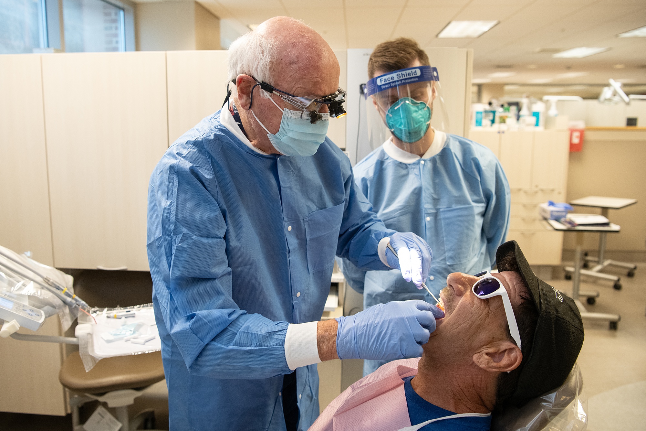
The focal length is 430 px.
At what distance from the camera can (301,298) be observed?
49.3 inches

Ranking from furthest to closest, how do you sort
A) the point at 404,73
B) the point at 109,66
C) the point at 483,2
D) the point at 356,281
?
the point at 483,2, the point at 109,66, the point at 356,281, the point at 404,73

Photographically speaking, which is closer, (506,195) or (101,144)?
(506,195)

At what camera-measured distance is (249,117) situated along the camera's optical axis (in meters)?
1.17

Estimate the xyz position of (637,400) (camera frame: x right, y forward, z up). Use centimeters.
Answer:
(207, 280, -122)

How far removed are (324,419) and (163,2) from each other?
17.0 ft

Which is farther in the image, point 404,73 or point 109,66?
point 109,66

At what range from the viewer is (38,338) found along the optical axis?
1695 mm

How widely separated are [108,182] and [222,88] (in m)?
0.81

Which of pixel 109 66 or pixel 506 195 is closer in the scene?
pixel 506 195

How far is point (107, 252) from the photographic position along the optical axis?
238 cm

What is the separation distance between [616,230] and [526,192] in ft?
3.49

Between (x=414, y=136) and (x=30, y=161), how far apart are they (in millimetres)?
2076

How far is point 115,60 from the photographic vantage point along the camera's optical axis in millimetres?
2213

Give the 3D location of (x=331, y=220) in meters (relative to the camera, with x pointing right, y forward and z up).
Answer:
(0.03, 1.33, -0.02)

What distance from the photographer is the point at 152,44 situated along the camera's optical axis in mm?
5094

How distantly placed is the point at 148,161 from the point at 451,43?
6439 millimetres

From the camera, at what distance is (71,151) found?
7.55ft

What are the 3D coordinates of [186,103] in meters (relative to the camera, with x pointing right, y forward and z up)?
(-0.72, 2.24, 0.59)

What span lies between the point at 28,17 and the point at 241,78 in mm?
2575

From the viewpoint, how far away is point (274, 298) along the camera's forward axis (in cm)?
118

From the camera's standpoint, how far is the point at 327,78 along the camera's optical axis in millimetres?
1086

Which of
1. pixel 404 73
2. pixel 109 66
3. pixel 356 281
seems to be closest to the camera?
pixel 404 73
